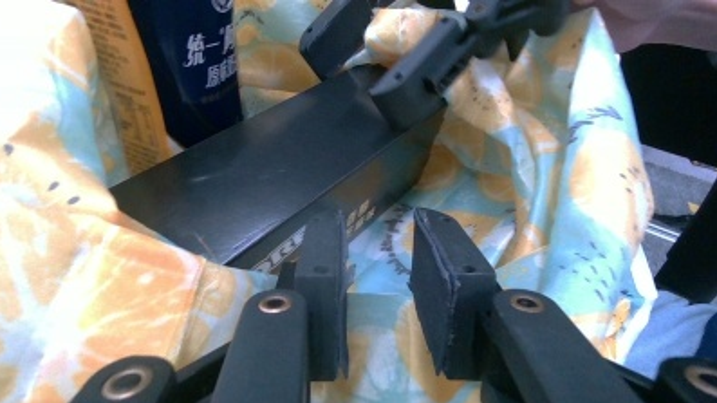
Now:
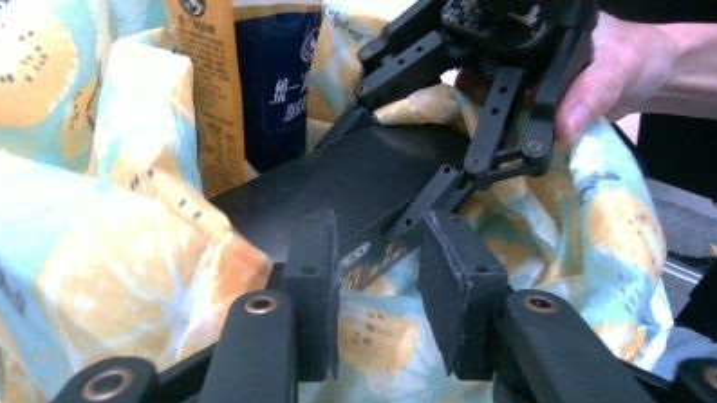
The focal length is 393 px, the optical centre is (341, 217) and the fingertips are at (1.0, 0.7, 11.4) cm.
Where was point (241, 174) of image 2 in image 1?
[165, 152]
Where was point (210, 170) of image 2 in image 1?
[131, 150]
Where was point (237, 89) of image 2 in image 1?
[139, 49]
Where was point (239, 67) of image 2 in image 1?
[134, 21]
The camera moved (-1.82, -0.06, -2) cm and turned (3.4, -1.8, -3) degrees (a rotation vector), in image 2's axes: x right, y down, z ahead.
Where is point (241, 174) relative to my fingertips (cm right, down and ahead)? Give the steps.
In image 1: (165, 152)
Lens distortion: small
With the camera's turn undone = (165, 152) rotated by (-3.4, 1.8, 3) degrees = (184, 168)
Shift in x = 184 - 241 = -57 px
Pixels from centre = 184 - 341 = -157 px
Depth = (focal length · move right - pixels from centre · move ahead) / shift = (393 · (-1.82) - (-157) · (-2)) / (-57) = (-715.26 - 314) / (-57) = -1029.26 / (-57) = 18.1 cm
Right of the camera = (x - centre x) · depth / focal length = (241 - 341) · 18.1 / 393 = -4.6 cm
Down from the camera = (y - centre y) · depth / focal length = (174 - 217) · 18.1 / 393 = -2.0 cm
From the fingertips = (right, down, depth) - fingertips = (-4.6, -2.0, 18.1) - (1.0, 0.7, 11.4) = (-5.6, -2.7, 6.7) cm
Between the fingers? no
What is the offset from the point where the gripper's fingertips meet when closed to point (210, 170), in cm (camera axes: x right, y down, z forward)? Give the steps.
In image 1: (131, 150)
Lens distortion: small
With the camera's turn undone = (131, 150) rotated by (-3.4, 1.8, 3) degrees = (151, 164)
Shift in x = 151 - 210 = -59 px
Pixels from centre = 151 - 341 = -190 px
Depth = (focal length · move right - pixels from centre · move ahead) / shift = (393 · (-1.82) - (-190) · (-2)) / (-59) = (-715.26 - 380) / (-59) = -1095.26 / (-59) = 18.6 cm
Right of the camera = (x - centre x) · depth / focal length = (210 - 341) · 18.6 / 393 = -6.2 cm
Down from the camera = (y - centre y) · depth / focal length = (170 - 217) · 18.6 / 393 = -2.2 cm
From the fingertips = (right, down, depth) - fingertips = (-6.2, -2.2, 18.6) - (1.0, 0.7, 11.4) = (-7.2, -2.9, 7.2) cm
Between the fingers? no
